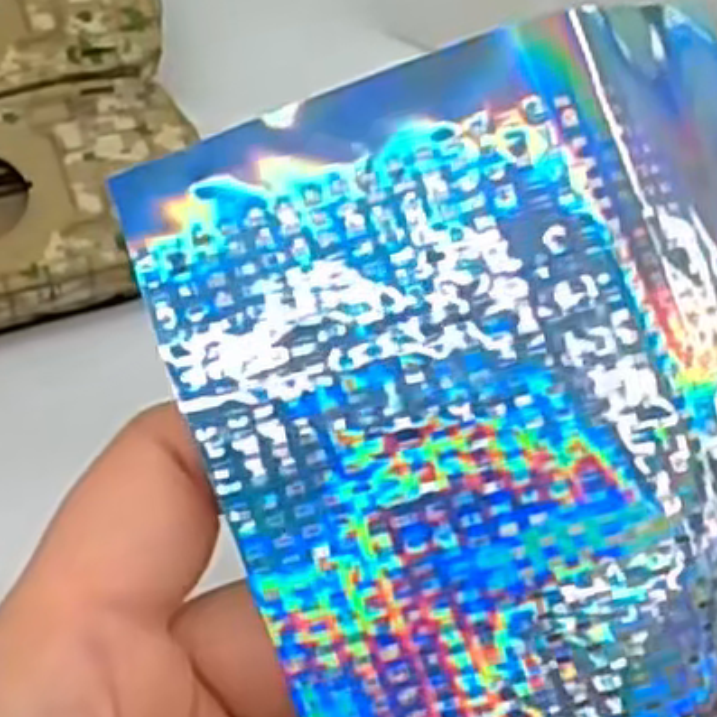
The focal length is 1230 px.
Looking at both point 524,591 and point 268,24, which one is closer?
point 524,591

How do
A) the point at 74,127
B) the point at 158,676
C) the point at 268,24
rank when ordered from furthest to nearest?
the point at 268,24 > the point at 74,127 > the point at 158,676

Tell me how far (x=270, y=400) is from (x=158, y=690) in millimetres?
41

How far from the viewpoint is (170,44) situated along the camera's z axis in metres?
0.32

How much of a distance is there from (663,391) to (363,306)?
0.04 meters

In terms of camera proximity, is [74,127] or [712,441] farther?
[74,127]

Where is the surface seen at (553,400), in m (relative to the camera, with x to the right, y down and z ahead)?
(0.026, 0.006, 0.165)

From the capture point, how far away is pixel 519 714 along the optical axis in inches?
6.16

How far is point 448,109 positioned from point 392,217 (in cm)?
1.7

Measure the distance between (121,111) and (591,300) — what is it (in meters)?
0.15

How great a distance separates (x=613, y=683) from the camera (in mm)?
156

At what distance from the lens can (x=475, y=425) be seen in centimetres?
16.4

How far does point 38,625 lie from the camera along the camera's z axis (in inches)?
5.82

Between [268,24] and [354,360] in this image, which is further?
[268,24]

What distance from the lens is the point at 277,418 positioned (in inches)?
6.43

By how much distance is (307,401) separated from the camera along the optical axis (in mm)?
164

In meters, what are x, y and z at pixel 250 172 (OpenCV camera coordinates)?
(-0.015, -0.025, 0.170)

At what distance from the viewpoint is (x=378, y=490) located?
16.3 cm

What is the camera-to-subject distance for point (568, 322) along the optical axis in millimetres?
167

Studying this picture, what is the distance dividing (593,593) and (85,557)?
0.215 feet

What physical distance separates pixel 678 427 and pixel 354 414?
1.69 inches

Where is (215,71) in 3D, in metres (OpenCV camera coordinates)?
(-0.036, -0.071, 0.311)

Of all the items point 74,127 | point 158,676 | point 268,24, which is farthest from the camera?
point 268,24
